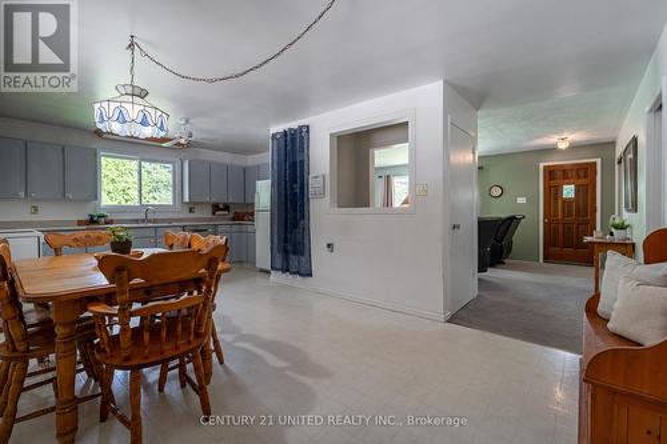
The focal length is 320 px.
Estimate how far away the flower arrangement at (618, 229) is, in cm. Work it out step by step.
Edges: (619, 216), (619, 240)
Actual size ~ 27.6 cm
Apparent size = 240 - 216 = 24 px
Depth = focal length * actual size / apparent size = 320 * 27.6 / 24 = 368.0 cm
